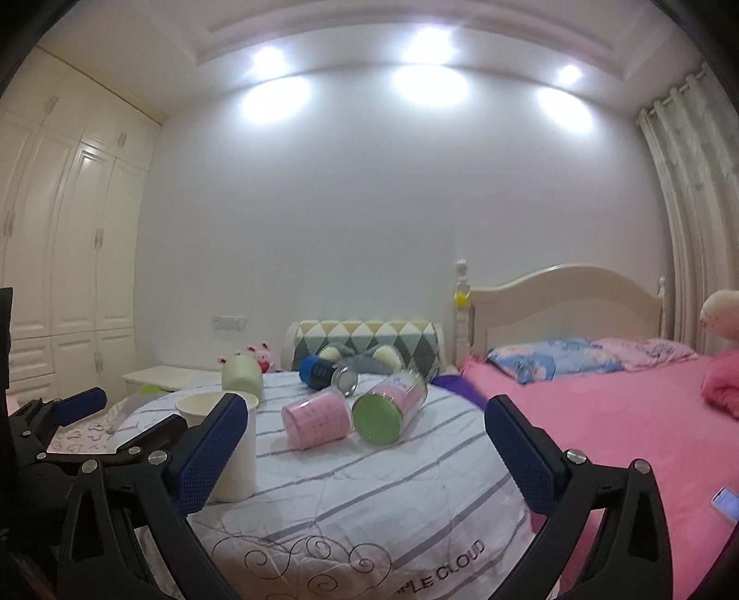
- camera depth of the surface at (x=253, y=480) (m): 0.21
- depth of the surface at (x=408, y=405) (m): 0.33
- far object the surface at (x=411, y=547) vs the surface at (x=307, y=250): surface at (x=307, y=250)
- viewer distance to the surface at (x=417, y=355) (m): 1.23
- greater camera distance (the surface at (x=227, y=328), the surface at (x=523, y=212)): surface at (x=227, y=328)
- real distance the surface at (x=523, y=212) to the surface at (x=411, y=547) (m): 1.64
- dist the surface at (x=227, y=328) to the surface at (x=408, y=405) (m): 1.51
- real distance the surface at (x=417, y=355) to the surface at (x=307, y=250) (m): 0.79
